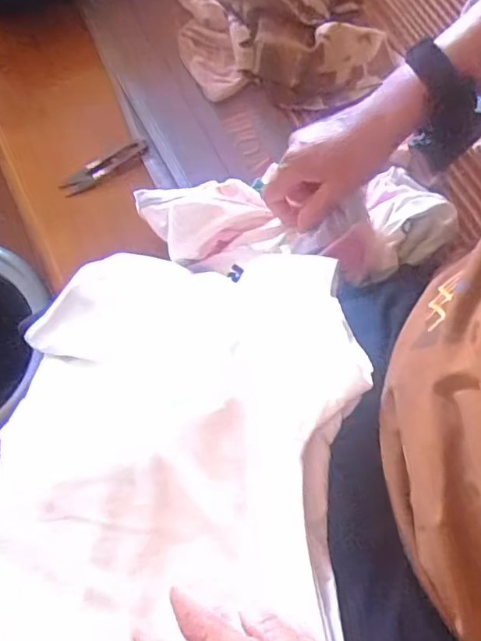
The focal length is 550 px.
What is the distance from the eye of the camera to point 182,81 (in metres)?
0.637

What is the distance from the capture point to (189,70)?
647 mm

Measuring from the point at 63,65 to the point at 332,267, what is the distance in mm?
507

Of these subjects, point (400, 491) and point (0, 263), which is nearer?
point (400, 491)

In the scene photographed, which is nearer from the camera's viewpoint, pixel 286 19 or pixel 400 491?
pixel 400 491

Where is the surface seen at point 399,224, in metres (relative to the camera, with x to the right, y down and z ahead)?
(0.145, -0.087, 0.492)

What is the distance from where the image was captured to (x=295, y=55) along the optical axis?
60.6 cm

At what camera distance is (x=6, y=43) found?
703 mm

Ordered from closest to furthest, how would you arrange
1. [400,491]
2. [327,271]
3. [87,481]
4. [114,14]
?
1. [400,491]
2. [87,481]
3. [327,271]
4. [114,14]

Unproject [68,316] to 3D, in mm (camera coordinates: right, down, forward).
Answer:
(-152, -3, 494)

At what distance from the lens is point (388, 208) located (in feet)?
1.680

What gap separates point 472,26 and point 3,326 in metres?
0.698

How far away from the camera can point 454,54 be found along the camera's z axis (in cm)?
38.1

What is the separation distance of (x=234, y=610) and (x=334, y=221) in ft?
1.028

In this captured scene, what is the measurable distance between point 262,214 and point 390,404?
0.786 feet

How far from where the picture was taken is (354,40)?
0.605 metres

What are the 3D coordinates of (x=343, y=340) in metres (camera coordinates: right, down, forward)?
(0.073, 0.014, 0.382)

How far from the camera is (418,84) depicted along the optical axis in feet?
1.267

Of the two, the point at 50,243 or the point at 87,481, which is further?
the point at 50,243

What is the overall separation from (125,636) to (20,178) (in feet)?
1.443

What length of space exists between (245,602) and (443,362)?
192mm

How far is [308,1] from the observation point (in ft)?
2.095

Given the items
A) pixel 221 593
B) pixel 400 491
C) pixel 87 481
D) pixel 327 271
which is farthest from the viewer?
pixel 327 271
